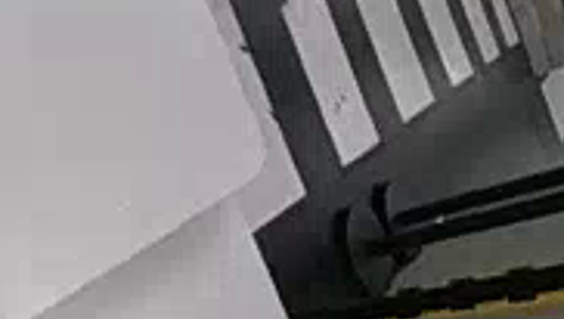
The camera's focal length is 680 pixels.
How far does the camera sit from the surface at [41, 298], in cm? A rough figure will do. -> about 35cm
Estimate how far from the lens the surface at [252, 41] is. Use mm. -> about 2185mm
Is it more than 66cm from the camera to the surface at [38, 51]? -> nope
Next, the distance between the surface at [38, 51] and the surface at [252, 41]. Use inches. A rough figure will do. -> about 71in
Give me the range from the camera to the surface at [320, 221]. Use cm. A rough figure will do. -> about 223cm
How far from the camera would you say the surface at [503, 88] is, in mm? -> about 5017mm
